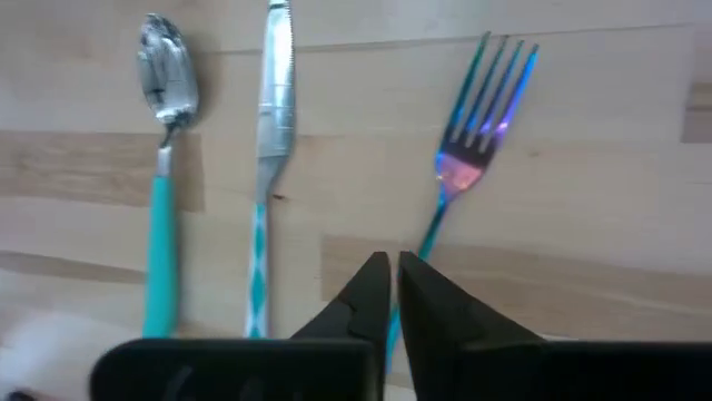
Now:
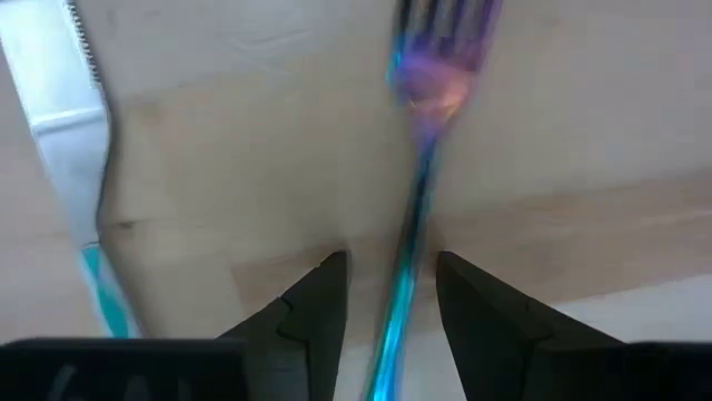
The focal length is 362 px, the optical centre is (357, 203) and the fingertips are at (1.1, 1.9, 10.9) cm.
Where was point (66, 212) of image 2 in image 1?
[255, 182]
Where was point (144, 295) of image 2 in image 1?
[275, 239]
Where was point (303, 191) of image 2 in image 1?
[373, 207]
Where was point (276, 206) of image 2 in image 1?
[357, 210]
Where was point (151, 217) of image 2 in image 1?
[295, 199]
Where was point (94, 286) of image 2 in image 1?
[255, 226]
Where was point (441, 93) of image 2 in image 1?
[457, 175]
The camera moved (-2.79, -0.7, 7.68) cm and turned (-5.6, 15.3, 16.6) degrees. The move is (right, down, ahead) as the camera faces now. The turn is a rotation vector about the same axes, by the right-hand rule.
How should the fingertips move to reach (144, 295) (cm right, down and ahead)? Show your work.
Match in image 1: (275, 239)
Lens distortion: small
With the camera's turn undone = (275, 239) rotated by (5.6, -15.3, -16.6) degrees = (177, 244)
Disparity in y = 244 - 295 = -51 px
Pixels from centre = 244 - 203 = 41 px
Depth = (focal length * move down - pixels from centre * move ahead) / disparity = (362 * (-0.7) - 41 * 7.68) / (-51) = (-253.4 - 314.88) / (-51) = -568.28 / (-51) = 11.1 cm
Right of the camera = (x - centre x) * depth / focal length = (144 - 357) * 11.1 / 362 = -6.5 cm
Down from the camera = (y - centre y) * depth / focal length = (295 - 203) * 11.1 / 362 = 2.8 cm
Offset = (right, down, depth) - fingertips = (-6.5, 2.8, 11.1) - (1.1, 1.9, 10.9) = (-7.6, 0.9, 0.2) cm
Would closing now pinch that exact spot? no
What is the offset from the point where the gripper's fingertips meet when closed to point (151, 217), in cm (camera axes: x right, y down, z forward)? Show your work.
Match in image 1: (295, 199)
Lens distortion: small
With the camera's turn undone = (295, 199) rotated by (5.6, -15.3, -16.6) degrees = (185, 196)
Disparity in x = 185 - 151 = 34 px
Pixels from centre = 185 - 357 = -172 px
Depth = (focal length * move right - pixels from centre * move ahead) / disparity = (362 * (-2.79) - (-172) * 7.68) / 34 = (-1009.98 - (-1320.96)) / 34 = 310.98 / 34 = 9.1 cm
Right of the camera = (x - centre x) * depth / focal length = (151 - 357) * 9.1 / 362 = -5.2 cm
Down from the camera = (y - centre y) * depth / focal length = (217 - 203) * 9.1 / 362 = 0.4 cm
Offset = (right, down, depth) - fingertips = (-5.2, 0.4, 9.1) - (1.1, 1.9, 10.9) = (-6.3, -1.5, -1.8) cm
Would closing now pinch that exact spot? no
